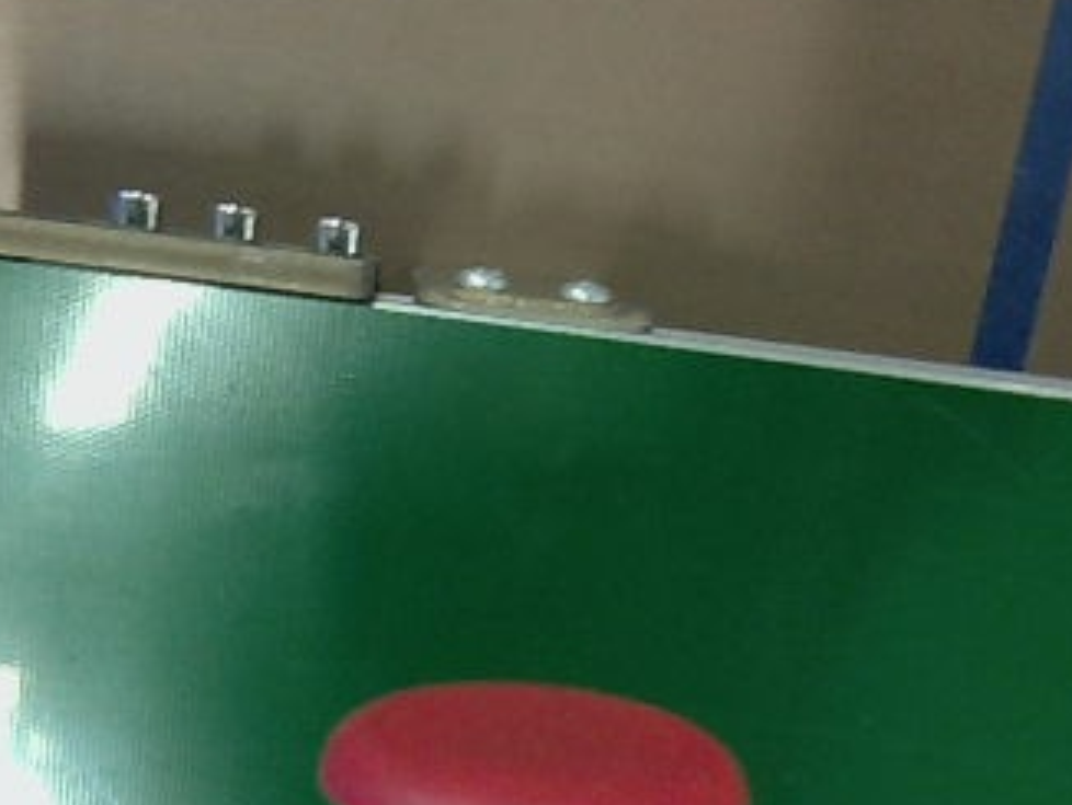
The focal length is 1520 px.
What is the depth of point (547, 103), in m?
0.271
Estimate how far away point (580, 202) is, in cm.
27.5
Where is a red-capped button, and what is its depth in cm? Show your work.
Position in the image: (531, 777)
Opposite edges: (323, 773), (746, 792)
Size in the image = √((746 − 323)² + (792 − 773)²) = 423 px
Actual size ≈ 4.1 cm
Distance = focal length × actual size / size in the image = 1520 × 4.1 / 423 = 14.7 cm
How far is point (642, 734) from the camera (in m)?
0.151
